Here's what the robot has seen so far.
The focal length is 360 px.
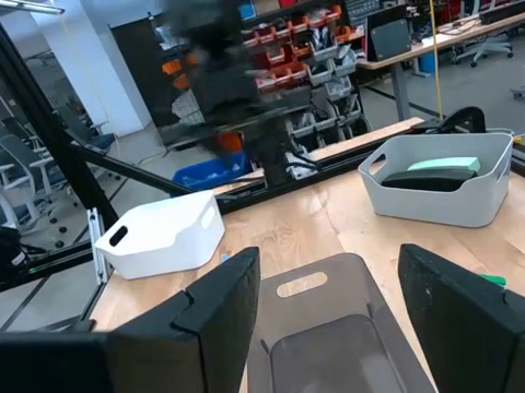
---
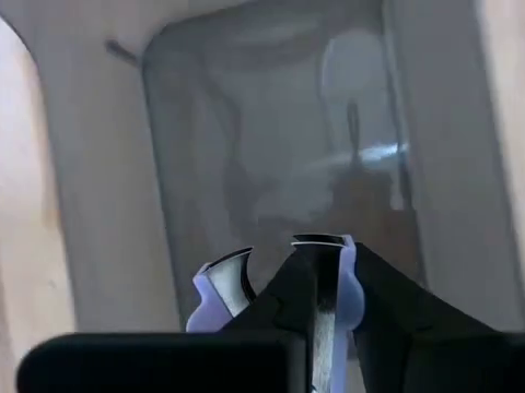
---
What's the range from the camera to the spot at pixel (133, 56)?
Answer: approx. 19 centimeters
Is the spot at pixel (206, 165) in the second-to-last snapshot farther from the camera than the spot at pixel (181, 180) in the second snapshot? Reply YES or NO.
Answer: YES
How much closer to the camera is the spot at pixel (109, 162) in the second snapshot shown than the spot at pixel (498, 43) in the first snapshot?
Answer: 425 centimeters
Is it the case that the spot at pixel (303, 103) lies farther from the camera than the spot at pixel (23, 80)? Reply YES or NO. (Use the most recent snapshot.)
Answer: NO
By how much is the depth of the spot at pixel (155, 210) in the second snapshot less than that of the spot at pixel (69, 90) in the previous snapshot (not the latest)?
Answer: 435 centimeters
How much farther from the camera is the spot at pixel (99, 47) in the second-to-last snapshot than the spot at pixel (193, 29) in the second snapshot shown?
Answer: 422 centimeters
